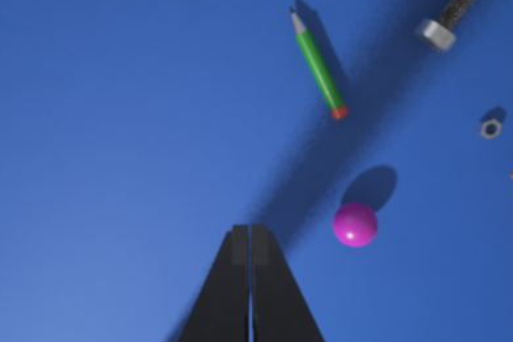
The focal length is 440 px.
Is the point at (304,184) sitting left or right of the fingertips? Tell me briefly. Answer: Should be right.
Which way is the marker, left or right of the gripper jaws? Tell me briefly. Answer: Pretty sure it's right.
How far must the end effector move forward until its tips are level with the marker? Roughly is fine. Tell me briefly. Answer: 237 millimeters from the fingertips.
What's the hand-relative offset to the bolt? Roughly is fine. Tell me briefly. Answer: It's 159 millimeters right, 61 millimeters up and 231 millimeters forward.
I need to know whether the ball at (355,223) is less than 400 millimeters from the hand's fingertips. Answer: Yes
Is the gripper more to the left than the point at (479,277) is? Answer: Yes
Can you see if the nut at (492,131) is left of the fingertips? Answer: No
